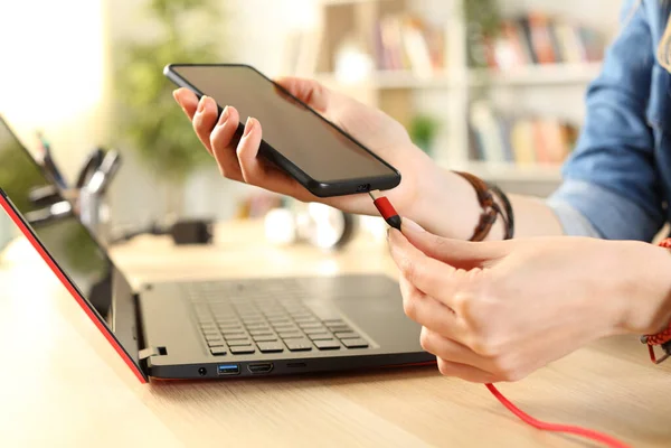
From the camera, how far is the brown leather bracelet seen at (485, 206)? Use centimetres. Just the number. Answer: 78.7
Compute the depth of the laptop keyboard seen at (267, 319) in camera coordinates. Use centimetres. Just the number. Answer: 73.4
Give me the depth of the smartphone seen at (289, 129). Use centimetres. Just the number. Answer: 71.4
